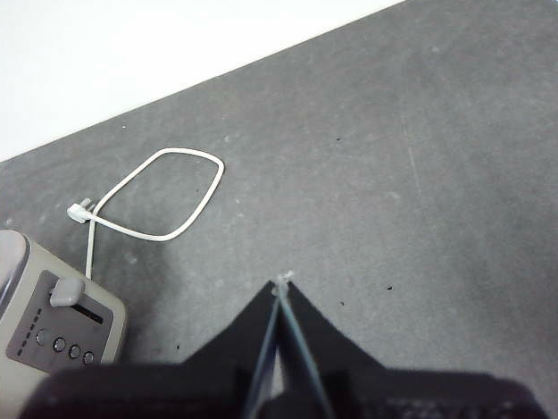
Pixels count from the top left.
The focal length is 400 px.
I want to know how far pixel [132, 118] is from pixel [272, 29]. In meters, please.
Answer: Close to 0.316 meters.
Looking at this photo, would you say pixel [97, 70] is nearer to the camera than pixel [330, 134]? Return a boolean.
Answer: false
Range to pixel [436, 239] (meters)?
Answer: It's roughly 0.431 meters from the lens.
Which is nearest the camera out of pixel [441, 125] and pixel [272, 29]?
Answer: Pixel [441, 125] is the nearer one.
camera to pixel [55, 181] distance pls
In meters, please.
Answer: Its depth is about 0.744 meters.
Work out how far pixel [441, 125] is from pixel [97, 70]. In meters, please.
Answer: Straight line: 0.600 meters.
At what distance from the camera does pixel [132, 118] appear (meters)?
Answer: About 0.788 meters from the camera.
